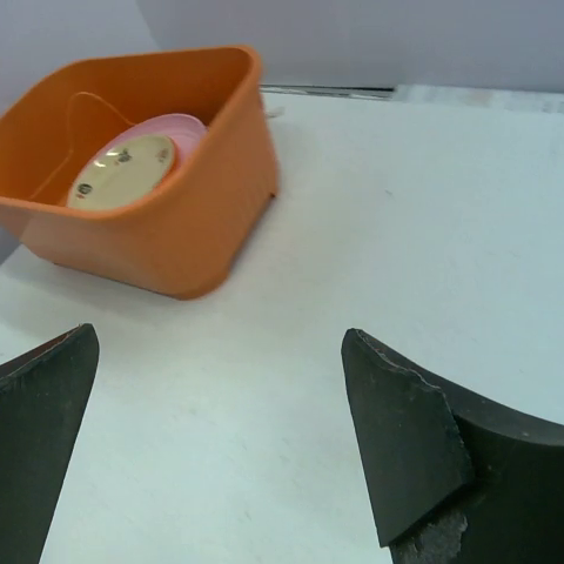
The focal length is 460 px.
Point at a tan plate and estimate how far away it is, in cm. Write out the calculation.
Location: (126, 170)
Opposite edges: (68, 195), (176, 153)
Size in pixels = √((176 − 68)² + (195 − 153)²) = 116 px
Physical size ≈ 15.4 cm
Distance from the camera = focal length × physical size / size in pixels = 460 × 15.4 / 116 = 61.1 cm
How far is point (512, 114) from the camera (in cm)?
54.1
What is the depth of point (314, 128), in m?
0.654
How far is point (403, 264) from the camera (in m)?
0.468
